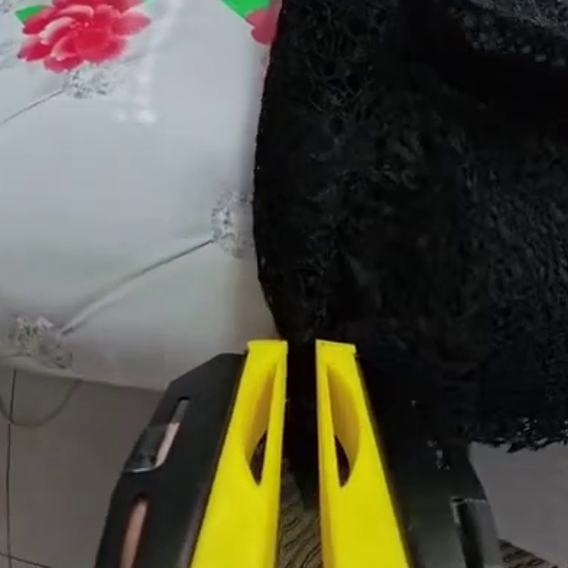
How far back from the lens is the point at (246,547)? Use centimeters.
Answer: It's about 6.1 cm away.
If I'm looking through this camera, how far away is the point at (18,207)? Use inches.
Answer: 6.5 in from the camera.
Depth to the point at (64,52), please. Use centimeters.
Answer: That's 18.8 cm.
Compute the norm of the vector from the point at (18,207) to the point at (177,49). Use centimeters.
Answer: It's about 11.2 cm.
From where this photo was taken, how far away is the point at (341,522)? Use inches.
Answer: Roughly 2.6 in from the viewpoint.
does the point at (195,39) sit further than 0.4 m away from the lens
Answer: No
